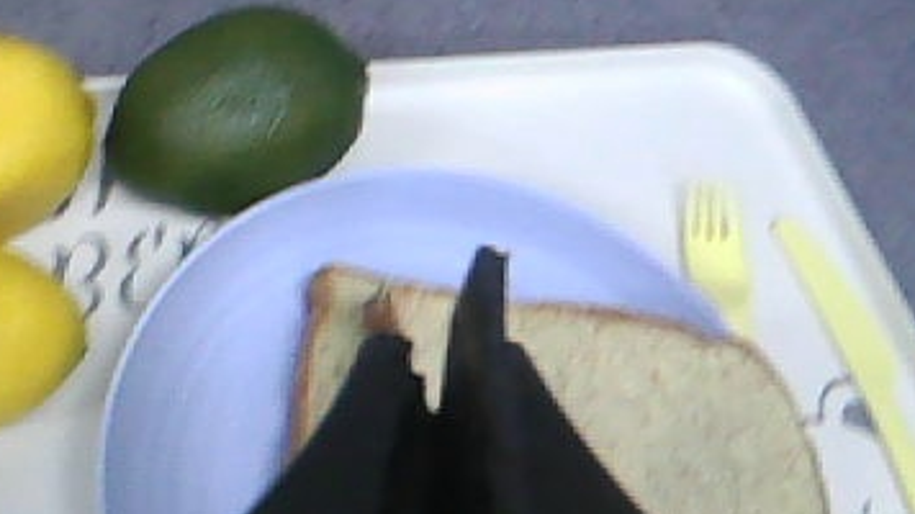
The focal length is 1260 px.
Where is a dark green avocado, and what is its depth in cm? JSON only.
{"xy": [235, 106], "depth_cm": 38.9}
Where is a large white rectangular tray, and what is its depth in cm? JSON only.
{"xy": [481, 111], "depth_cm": 49.4}
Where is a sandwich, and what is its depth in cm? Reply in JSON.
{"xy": [687, 458], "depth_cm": 37.2}
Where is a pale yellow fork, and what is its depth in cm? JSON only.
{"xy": [718, 260], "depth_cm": 48.7}
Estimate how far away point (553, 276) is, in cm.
45.7
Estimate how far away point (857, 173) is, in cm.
55.1
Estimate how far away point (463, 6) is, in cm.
52.9
